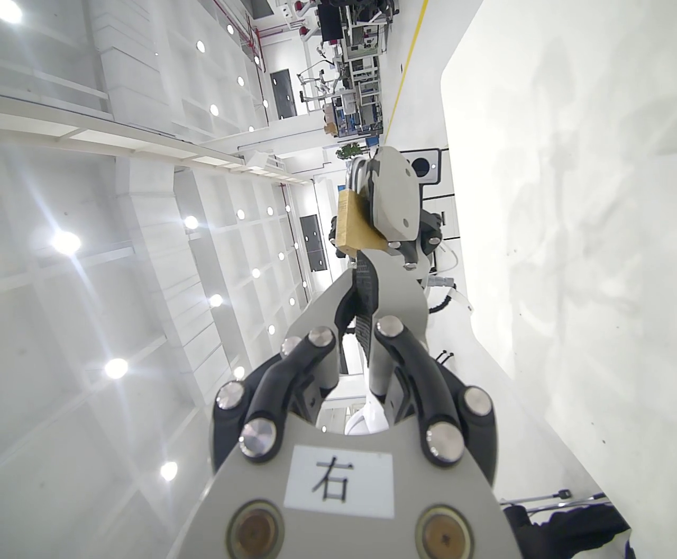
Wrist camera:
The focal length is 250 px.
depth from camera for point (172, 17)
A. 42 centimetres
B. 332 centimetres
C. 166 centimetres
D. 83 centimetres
B.
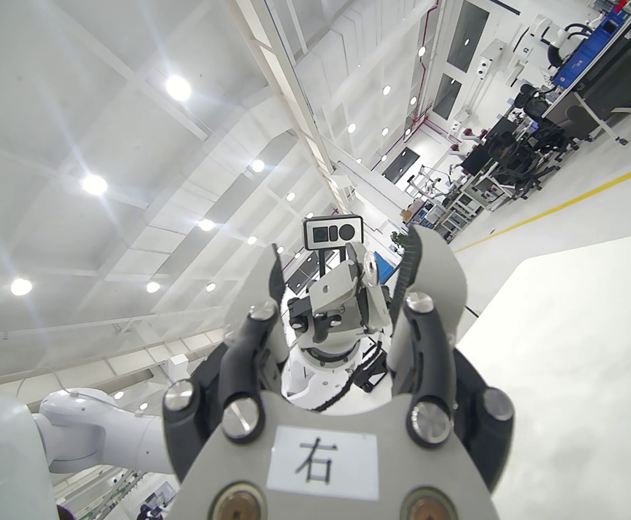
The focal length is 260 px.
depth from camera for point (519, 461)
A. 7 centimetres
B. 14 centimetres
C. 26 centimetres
C.
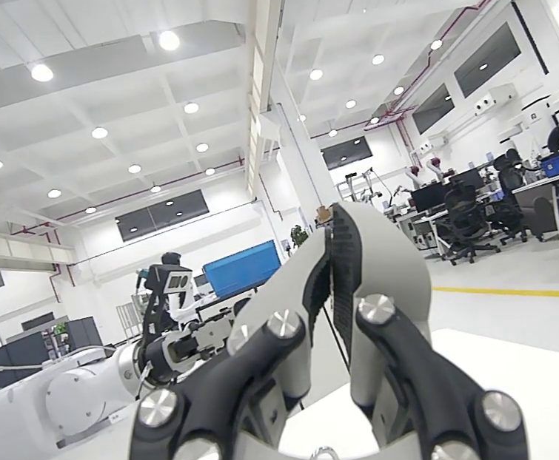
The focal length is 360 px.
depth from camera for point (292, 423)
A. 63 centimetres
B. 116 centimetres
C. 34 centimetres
A.
